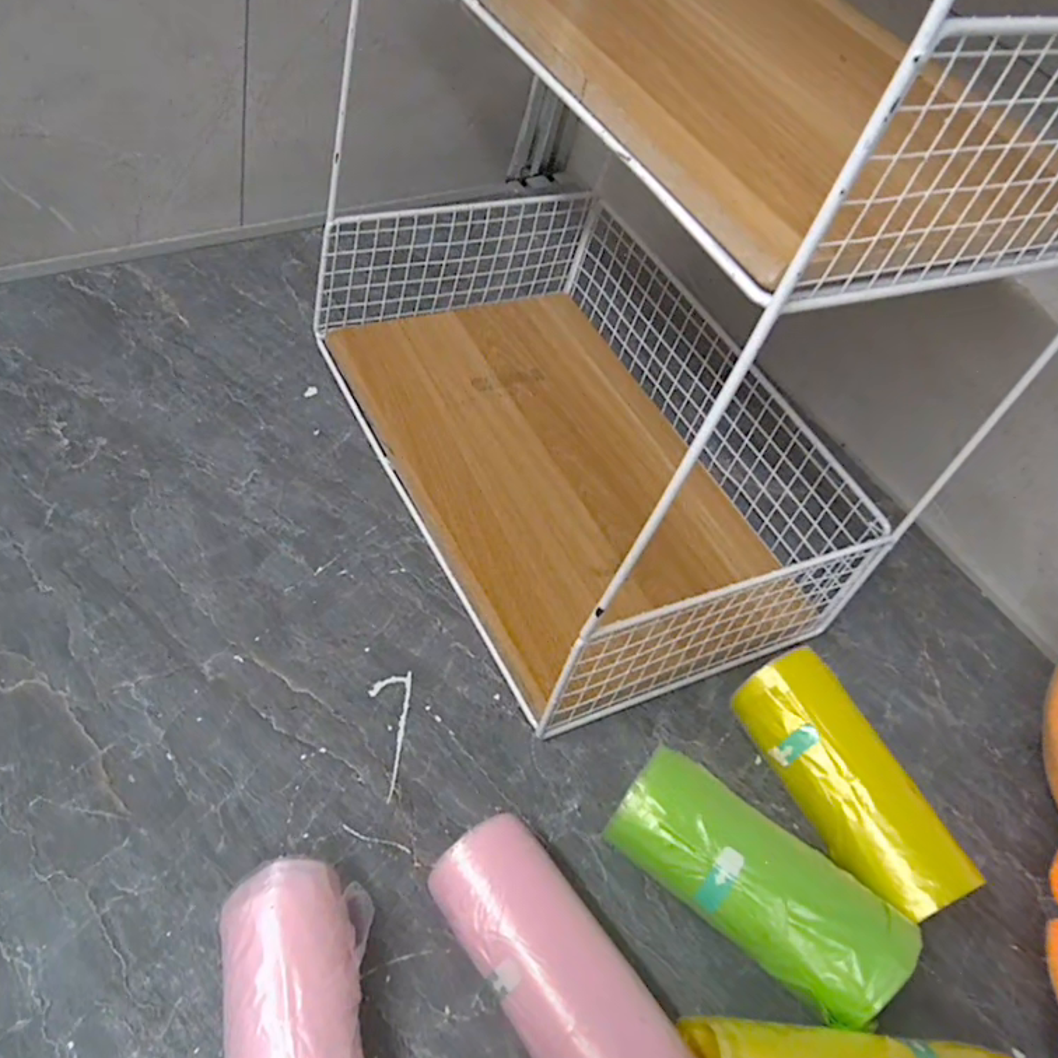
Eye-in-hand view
Planning a pinch grasp on the green roll near (x=815, y=927): how wide is it?
A. 3 cm
B. 5 cm
B.
If I'm looking through this camera, how far away is the pink roll near (x=601, y=1037)?
A. 35 cm
B. 77 cm
A.
